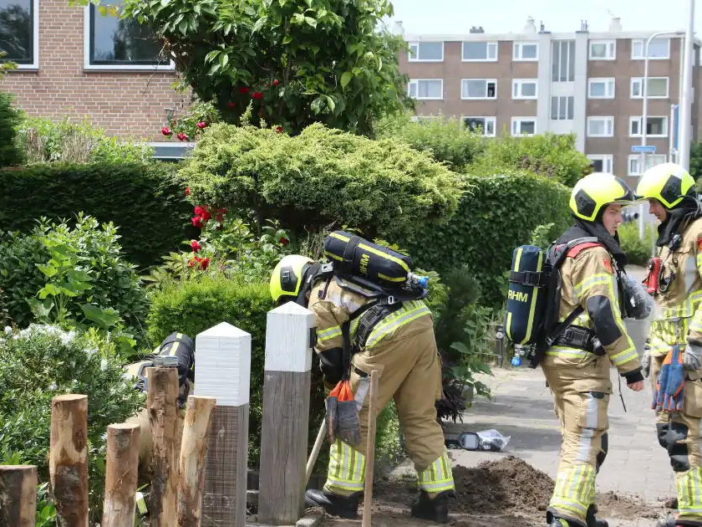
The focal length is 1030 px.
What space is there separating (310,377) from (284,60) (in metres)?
5.67

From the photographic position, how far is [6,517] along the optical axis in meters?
3.16

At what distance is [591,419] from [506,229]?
825 centimetres

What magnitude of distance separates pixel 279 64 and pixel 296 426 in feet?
20.7

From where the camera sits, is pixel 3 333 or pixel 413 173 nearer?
pixel 3 333

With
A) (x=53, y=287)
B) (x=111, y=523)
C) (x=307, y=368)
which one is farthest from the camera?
(x=53, y=287)

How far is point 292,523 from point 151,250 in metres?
5.55

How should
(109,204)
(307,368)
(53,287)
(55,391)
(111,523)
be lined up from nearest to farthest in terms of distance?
1. (111,523)
2. (55,391)
3. (307,368)
4. (53,287)
5. (109,204)

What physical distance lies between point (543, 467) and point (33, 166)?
21.0ft

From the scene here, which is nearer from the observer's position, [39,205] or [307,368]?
[307,368]

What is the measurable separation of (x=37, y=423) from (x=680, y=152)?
54.7 ft

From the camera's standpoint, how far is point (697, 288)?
642 centimetres

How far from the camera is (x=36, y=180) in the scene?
35.5 ft

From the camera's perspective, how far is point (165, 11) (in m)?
11.0

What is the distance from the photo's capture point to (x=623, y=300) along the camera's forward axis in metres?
6.08

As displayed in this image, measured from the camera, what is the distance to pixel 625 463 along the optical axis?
8.18 m

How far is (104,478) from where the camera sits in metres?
4.75

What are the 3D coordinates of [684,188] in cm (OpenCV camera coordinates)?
(207, -47, 646)

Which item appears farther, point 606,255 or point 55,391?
point 606,255

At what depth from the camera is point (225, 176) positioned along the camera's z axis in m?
8.42

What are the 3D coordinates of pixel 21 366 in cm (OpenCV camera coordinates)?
(-157, 49, 487)

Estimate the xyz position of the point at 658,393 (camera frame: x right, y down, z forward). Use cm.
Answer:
(186, 79, 630)

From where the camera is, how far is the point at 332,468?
6003mm
